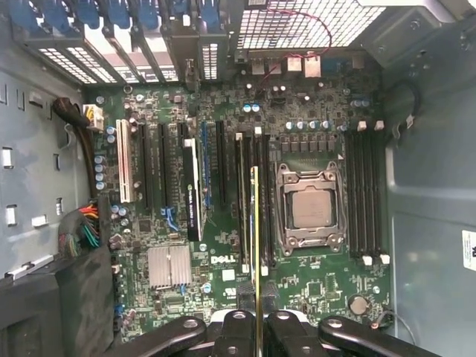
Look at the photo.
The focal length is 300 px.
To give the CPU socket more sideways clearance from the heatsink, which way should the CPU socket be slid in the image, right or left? right
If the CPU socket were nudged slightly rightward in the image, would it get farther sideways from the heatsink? yes
